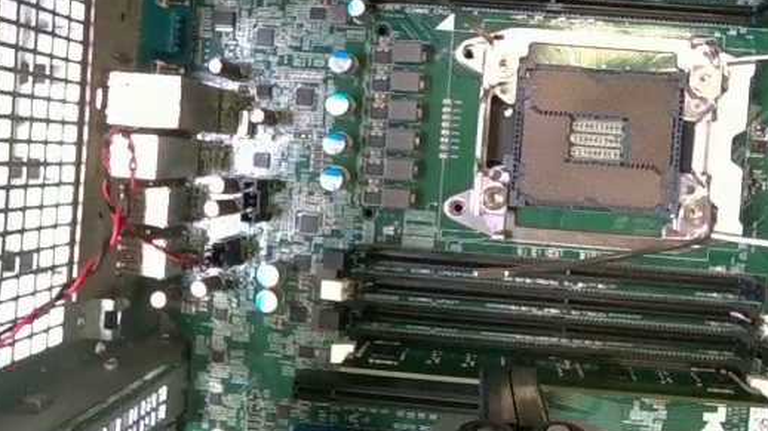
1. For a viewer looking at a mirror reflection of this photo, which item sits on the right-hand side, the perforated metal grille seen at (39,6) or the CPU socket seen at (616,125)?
the perforated metal grille
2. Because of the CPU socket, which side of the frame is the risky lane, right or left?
right
